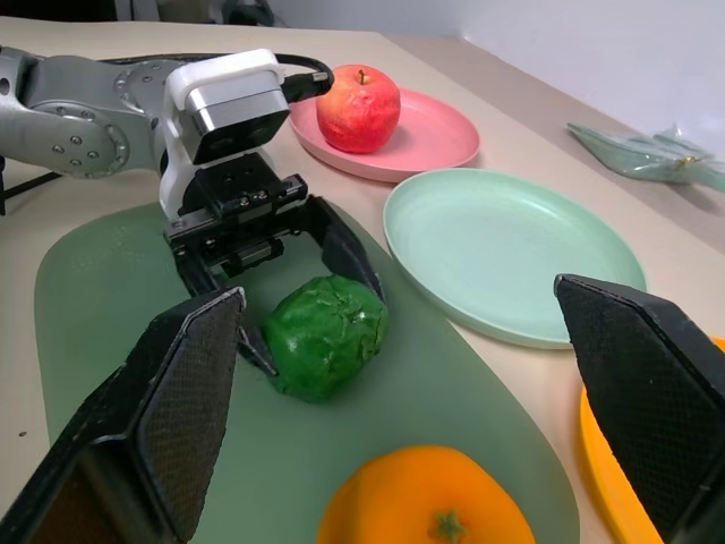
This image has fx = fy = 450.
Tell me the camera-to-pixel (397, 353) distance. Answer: About 266 mm.
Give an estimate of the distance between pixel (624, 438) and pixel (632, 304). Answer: About 23 mm.
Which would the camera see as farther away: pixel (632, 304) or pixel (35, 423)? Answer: Pixel (35, 423).
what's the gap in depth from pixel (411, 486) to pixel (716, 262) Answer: About 249 mm.
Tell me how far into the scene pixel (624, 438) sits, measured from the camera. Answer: About 77 mm.
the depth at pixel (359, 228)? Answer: About 349 mm.
